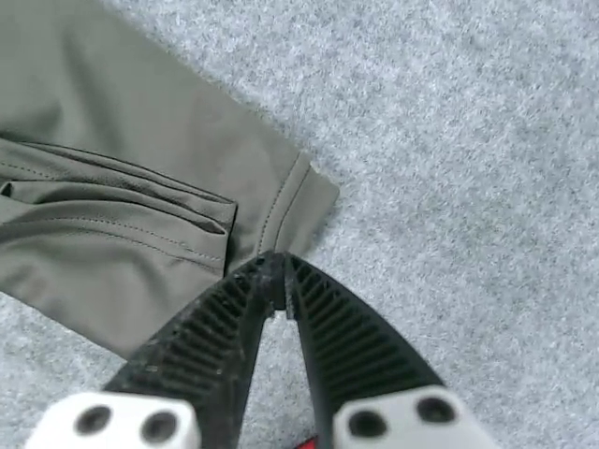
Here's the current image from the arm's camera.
distance from camera to the point at (448,423) ... 7.3 centimetres
distance from camera to the point at (337,70) ... 20.5 centimetres
distance from camera to the point at (138,322) ... 21.9 centimetres
distance from camera to the point at (460,261) ... 24.0 centimetres
distance from camera to the point at (288,350) ... 23.7 centimetres
distance from camera to the point at (165,36) ... 19.0 centimetres
direct distance the point at (448,423)–the point at (138,322) ... 18.2 centimetres
